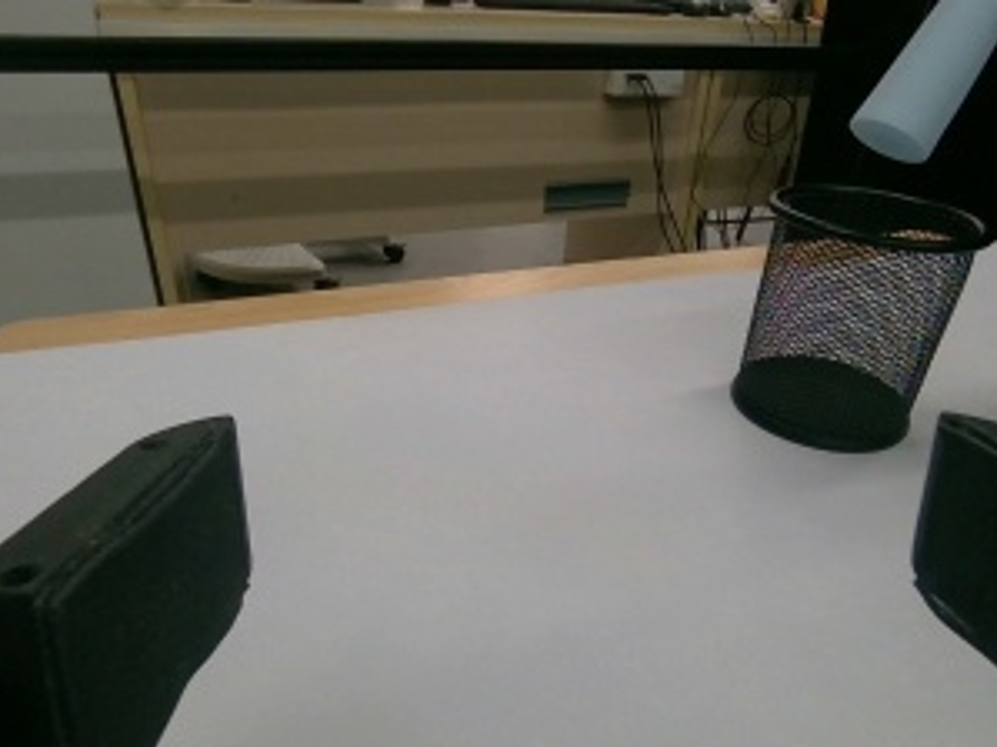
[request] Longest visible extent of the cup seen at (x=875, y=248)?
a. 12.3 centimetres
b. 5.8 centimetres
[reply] a
